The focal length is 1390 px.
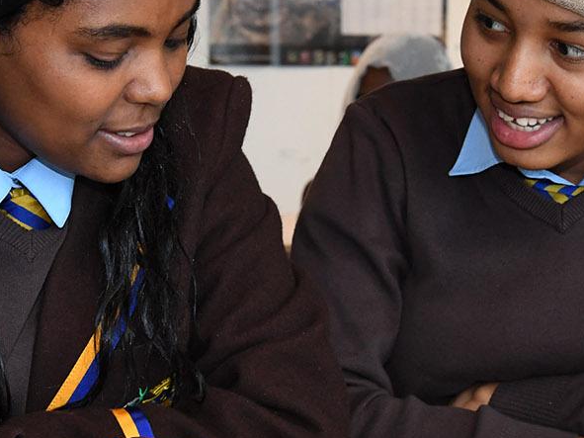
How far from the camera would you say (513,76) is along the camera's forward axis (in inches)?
58.1

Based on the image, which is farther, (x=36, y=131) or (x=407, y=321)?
(x=407, y=321)

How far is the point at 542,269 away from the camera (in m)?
1.59

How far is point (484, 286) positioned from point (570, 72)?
27 centimetres

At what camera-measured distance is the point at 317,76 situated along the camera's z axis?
19.9 feet

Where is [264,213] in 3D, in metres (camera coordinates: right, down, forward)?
(-0.03, -0.01, 1.52)

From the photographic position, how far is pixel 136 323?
4.64 feet

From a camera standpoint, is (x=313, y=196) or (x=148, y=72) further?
(x=313, y=196)

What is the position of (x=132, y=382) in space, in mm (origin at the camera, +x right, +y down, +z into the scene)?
(-164, 168, 1427)

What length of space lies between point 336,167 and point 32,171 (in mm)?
423

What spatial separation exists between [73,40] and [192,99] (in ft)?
0.95

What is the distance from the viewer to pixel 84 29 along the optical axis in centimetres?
127

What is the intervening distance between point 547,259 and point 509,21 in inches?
11.1

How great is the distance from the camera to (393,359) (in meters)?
1.63

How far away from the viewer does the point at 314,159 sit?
6.06 meters

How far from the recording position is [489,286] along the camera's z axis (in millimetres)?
1599

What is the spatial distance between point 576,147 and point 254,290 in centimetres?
40

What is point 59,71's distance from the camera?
1.29 m

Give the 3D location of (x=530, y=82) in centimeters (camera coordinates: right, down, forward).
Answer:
(25, -14, 148)

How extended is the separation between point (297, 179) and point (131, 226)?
4.62 meters

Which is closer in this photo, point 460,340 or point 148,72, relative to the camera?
point 148,72
